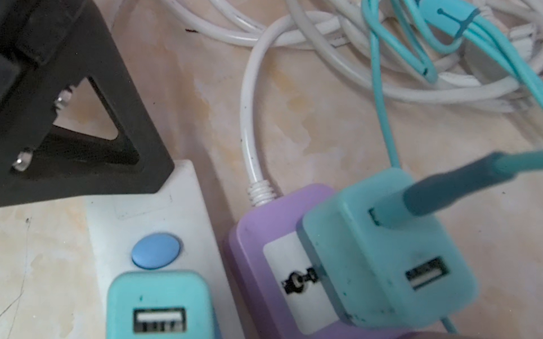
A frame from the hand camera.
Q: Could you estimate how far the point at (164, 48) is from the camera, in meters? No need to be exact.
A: Approximately 0.21 meters
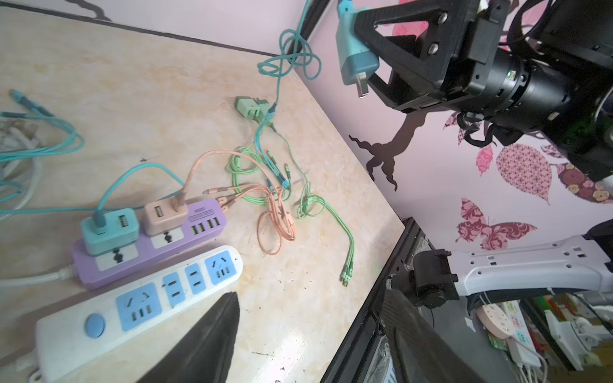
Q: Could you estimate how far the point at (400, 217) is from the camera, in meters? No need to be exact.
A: Approximately 0.77 meters
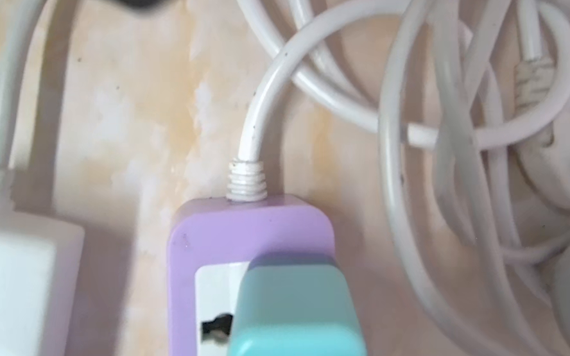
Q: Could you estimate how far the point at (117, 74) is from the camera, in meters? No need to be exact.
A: Approximately 0.14 meters
